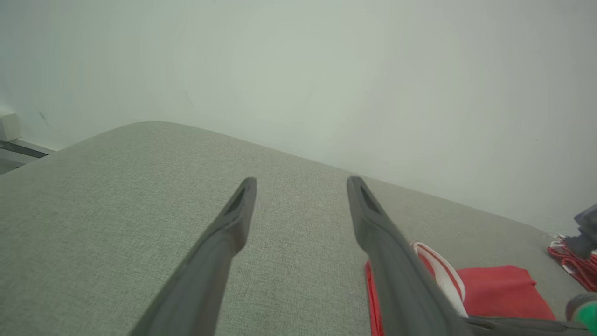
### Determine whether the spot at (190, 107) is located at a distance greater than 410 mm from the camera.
yes

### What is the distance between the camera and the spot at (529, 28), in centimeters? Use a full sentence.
The camera sees the spot at (529, 28) at a depth of 47.5 cm.

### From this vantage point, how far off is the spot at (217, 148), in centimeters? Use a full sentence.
The spot at (217, 148) is at a depth of 40.7 cm.

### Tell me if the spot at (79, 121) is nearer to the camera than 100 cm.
yes

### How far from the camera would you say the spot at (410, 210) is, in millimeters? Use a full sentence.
The depth of the spot at (410, 210) is 392 mm.

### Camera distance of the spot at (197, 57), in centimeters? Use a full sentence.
Seen from the camera, the spot at (197, 57) lies at a depth of 54.6 cm.

